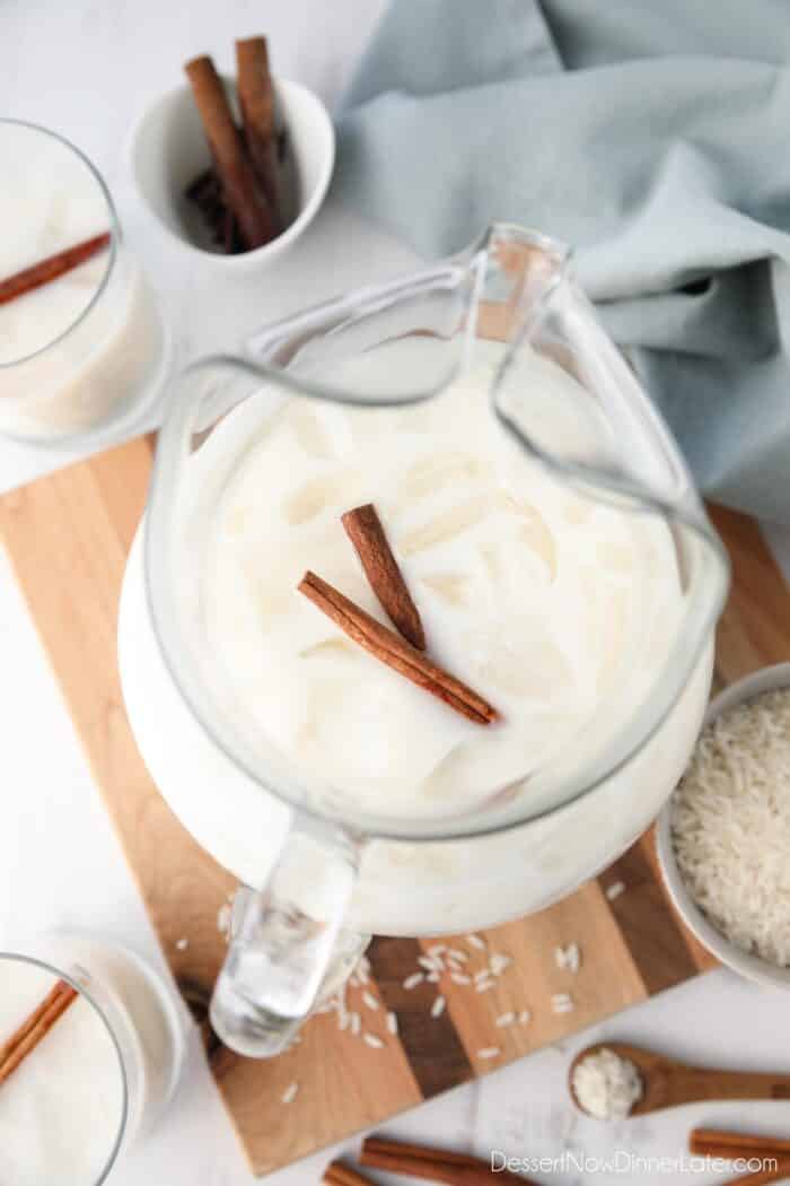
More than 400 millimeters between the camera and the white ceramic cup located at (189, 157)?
yes
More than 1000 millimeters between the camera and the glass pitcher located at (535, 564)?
no
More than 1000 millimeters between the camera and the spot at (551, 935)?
no
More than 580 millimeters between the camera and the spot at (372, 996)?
yes
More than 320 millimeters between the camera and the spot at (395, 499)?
yes
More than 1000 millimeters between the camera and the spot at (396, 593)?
no
